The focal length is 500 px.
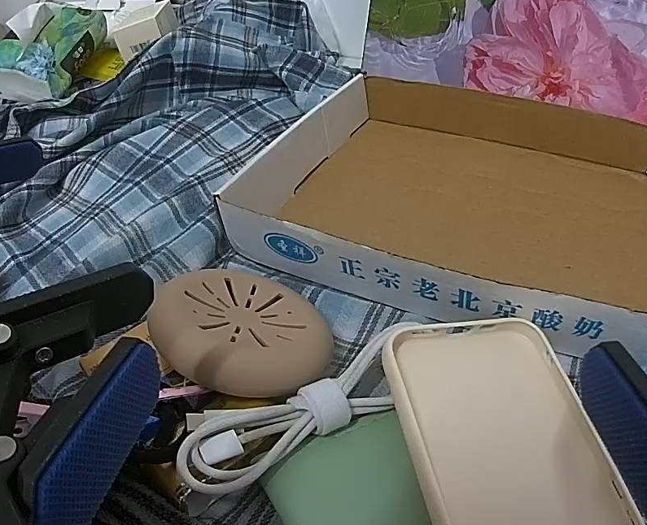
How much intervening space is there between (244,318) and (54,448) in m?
0.136

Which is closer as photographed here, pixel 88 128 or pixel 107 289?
pixel 107 289

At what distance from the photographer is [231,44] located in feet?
1.502

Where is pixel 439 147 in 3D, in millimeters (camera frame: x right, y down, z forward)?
(85, -85, 356)

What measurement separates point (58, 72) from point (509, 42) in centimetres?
45.5

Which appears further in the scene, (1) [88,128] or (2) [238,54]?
(2) [238,54]

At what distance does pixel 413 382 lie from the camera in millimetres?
183

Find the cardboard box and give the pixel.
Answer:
[451, 297]

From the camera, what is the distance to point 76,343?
0.372 ft

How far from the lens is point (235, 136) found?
39.3cm

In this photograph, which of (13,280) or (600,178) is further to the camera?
(600,178)

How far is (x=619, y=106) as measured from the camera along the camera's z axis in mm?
336

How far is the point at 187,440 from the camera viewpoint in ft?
0.543

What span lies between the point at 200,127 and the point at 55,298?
0.304 metres

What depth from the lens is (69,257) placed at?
0.291 m

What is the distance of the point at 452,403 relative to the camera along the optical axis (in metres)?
0.176

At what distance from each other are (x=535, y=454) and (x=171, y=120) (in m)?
0.369

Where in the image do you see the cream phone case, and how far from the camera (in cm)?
(524, 477), 15.3 cm

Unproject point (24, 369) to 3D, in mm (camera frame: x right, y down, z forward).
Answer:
(-70, 27, 101)

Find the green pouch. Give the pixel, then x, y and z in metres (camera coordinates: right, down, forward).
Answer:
[360,515], at (0.011, 0.088, 0.156)
